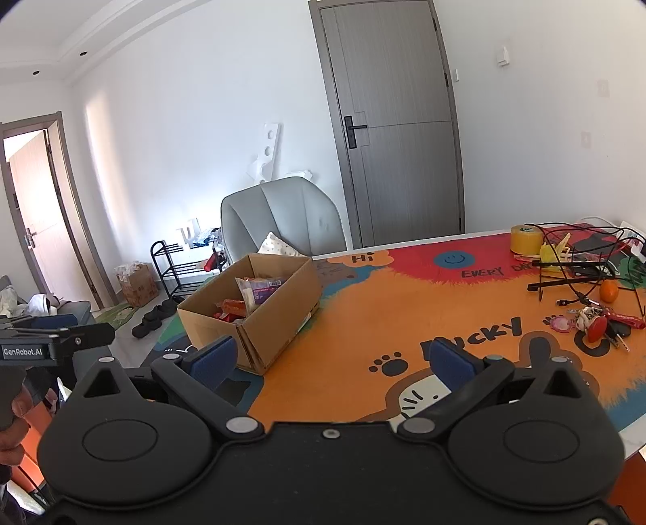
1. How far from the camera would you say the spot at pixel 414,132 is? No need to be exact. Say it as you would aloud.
one hundred ninety-two centimetres
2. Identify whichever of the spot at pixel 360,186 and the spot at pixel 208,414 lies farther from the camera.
the spot at pixel 360,186
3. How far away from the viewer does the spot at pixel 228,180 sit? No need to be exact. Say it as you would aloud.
two hundred twelve centimetres
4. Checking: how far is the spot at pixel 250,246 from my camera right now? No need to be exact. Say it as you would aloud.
one hundred eight centimetres
